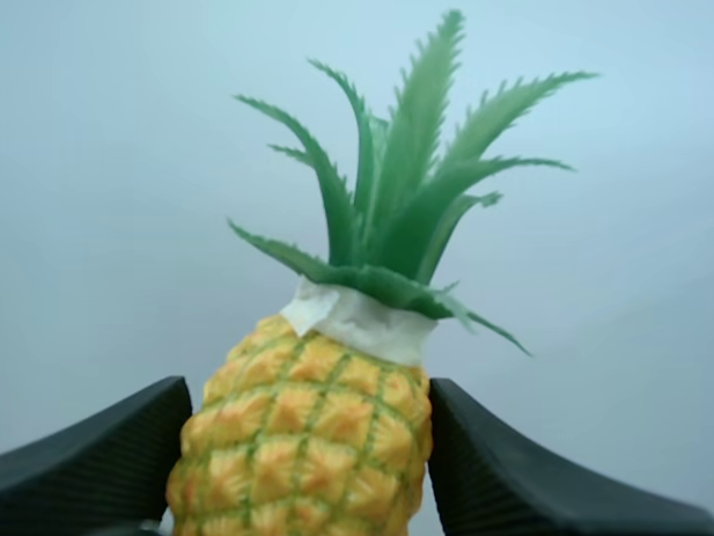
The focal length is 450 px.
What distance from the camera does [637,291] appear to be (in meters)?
0.322

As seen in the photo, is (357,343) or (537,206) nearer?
(357,343)

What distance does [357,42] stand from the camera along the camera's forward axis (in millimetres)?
312

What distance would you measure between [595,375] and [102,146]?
0.408 meters

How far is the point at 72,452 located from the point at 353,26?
31.3 cm

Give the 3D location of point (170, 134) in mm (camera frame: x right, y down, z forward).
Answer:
(-135, -97, 326)

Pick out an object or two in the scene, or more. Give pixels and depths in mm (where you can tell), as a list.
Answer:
- pineapple (304, 457): 86 mm
- green crown (402, 190)

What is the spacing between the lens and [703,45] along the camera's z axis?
0.982 feet

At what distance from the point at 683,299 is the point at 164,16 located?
0.422m

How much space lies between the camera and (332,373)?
3.63 inches

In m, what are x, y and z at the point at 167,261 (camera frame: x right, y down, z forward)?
(-0.144, -0.005, 0.339)

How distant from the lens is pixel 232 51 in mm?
316

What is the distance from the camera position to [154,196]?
330 millimetres

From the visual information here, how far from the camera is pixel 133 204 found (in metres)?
0.333

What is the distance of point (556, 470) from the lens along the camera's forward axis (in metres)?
0.070

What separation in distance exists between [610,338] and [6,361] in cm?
48.3

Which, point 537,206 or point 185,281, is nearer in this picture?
point 537,206
